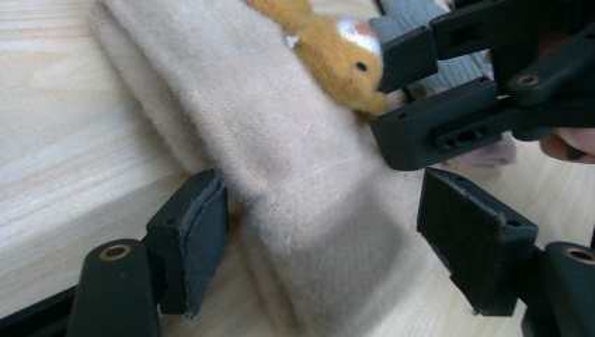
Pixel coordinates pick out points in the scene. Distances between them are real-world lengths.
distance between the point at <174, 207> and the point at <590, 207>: 0.361 m
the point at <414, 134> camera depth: 0.102 m
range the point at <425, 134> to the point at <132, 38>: 0.107 m
